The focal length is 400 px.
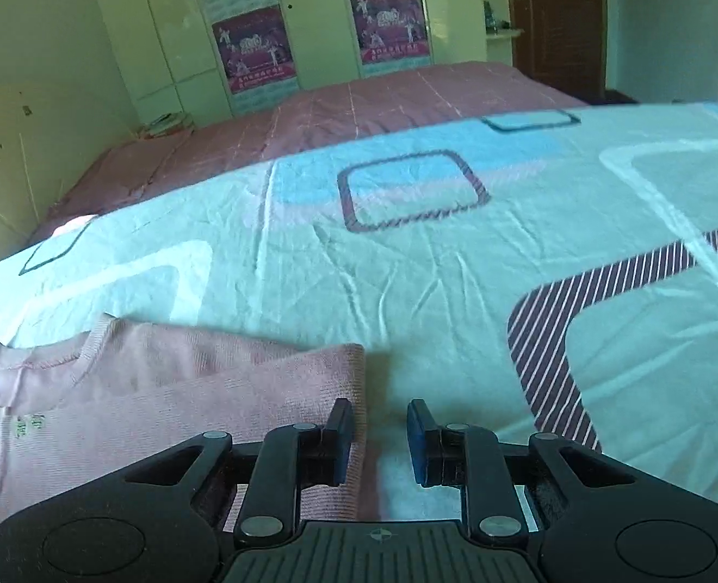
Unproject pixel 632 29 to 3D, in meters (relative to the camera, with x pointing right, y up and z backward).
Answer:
(1.946, 1.966, -1.997)

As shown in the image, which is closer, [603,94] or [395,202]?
[395,202]

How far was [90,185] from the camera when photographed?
4.465 feet

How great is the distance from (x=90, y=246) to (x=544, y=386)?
437 millimetres

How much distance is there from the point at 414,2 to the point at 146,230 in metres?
2.164

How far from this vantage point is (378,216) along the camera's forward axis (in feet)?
0.946

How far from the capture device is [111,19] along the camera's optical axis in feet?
5.294

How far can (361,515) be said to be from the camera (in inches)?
5.54

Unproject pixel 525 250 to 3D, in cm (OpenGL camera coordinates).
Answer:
(10.1, 2.6, -23.2)

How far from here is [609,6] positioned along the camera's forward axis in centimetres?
204.5

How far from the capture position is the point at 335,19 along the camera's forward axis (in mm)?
1851

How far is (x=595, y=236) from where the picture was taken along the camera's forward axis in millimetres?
228

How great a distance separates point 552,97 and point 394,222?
1105mm

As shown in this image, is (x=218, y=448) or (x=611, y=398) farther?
(x=611, y=398)

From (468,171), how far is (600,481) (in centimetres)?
29.0

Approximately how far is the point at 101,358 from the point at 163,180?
128.0cm

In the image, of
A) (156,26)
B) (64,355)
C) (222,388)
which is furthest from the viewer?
(156,26)

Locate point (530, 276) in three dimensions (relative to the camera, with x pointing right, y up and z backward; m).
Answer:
(0.097, 0.010, -0.216)

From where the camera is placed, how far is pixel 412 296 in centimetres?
22.2

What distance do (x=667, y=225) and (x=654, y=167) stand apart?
0.097m

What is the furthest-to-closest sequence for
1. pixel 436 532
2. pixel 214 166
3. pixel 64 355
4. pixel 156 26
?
pixel 156 26 > pixel 214 166 > pixel 64 355 > pixel 436 532

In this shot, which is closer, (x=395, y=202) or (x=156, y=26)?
(x=395, y=202)

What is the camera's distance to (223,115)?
84.53 inches
